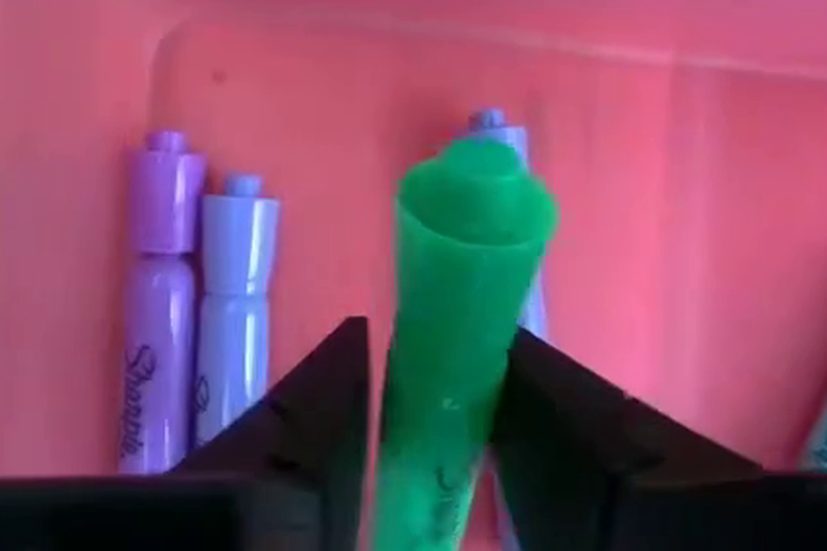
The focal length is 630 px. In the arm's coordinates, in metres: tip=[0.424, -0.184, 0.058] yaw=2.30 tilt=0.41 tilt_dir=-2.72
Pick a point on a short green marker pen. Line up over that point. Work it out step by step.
Short green marker pen: at (453, 334)
Where the gripper would land: (432, 338)
Offset right in the picture ≈ -0.005 m (measured in the arm's xy plane; from this camera angle, the point appears right of the landing spot)
Offset up in the picture ≈ 0.005 m
Picture right, in the arm's axes = (cos(yaw), sin(yaw)) = (cos(2.30), sin(2.30)) = (-0.666, 0.746)
Picture up, in the arm's axes = (-sin(yaw), cos(yaw)) = (-0.746, -0.666)
Move = offset right × picture right + offset up × picture up = -0.005 × (-0.666, 0.746) + 0.005 × (-0.746, -0.666) = (0.000, -0.007) m
New position = tip + move = (0.424, -0.184) + (0.000, -0.007) = (0.424, -0.191) m
Distance to move = √(0.000² + (-0.007)²) = 0.007 m
Lined up already (within 0.02 m)? 0.007 < 0.02, so yes
